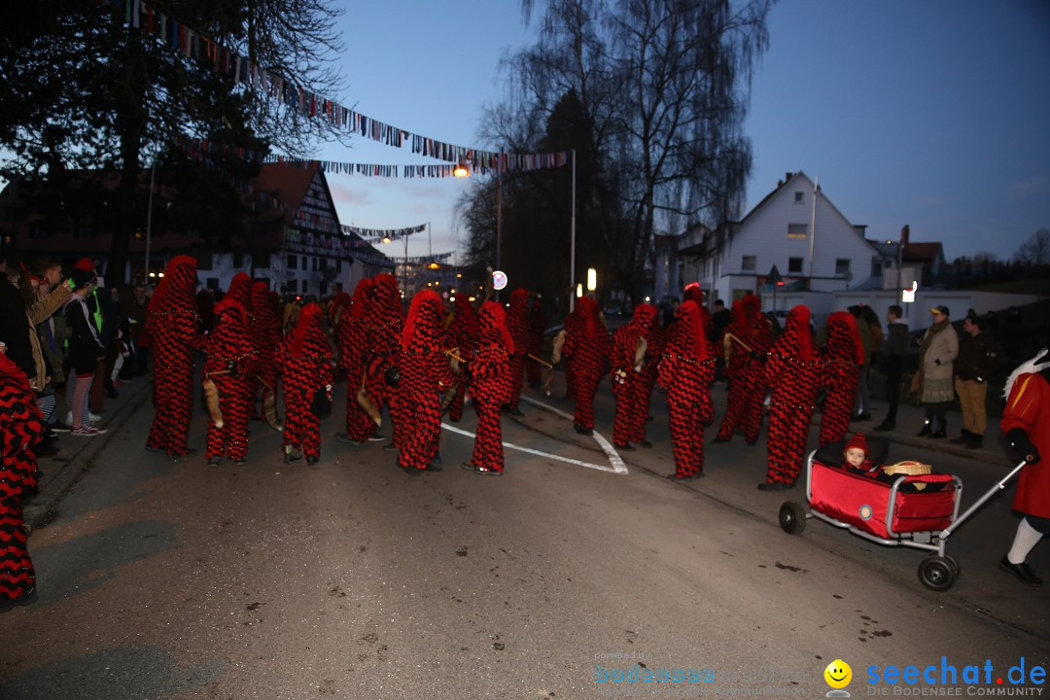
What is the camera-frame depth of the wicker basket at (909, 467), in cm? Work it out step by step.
Opposite edges: (882, 468), (931, 468)
True span parallel to the image plane ≈ 37.1 cm
Apparent span = 931 - 882 = 49 px
Focal length ≈ 710 px
Depth = focal length · true span / apparent span = 710 · 37.1 / 49 = 537.6 cm
